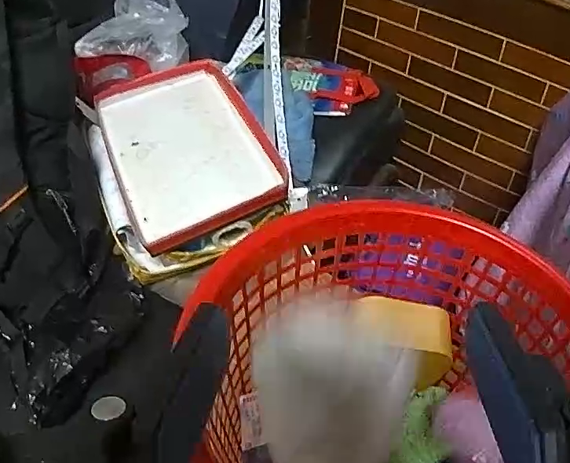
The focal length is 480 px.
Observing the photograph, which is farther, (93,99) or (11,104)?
(93,99)

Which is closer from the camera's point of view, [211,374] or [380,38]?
[211,374]

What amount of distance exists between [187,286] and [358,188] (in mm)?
322

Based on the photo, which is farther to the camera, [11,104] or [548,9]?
[548,9]

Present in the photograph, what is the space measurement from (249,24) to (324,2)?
251 mm

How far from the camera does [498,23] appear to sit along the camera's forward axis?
0.802 meters

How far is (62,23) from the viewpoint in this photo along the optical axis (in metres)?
0.558

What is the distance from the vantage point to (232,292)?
0.709 feet

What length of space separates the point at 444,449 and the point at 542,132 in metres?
0.762

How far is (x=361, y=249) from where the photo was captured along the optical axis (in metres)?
0.266

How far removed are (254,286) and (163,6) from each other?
0.759 m

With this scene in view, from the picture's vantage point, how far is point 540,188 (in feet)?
1.716

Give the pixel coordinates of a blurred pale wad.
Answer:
[329,395]

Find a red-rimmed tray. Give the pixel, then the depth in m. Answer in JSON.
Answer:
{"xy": [195, 151], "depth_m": 0.681}

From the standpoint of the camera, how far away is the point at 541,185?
525 mm

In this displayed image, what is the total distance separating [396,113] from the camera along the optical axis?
99.0cm

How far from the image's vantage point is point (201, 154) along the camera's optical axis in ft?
2.222

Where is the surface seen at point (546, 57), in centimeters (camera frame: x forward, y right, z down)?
(77.0, 48.7, -32.4)

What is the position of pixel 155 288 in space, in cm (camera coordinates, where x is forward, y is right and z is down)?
(65.2, -18.1, 8.0)
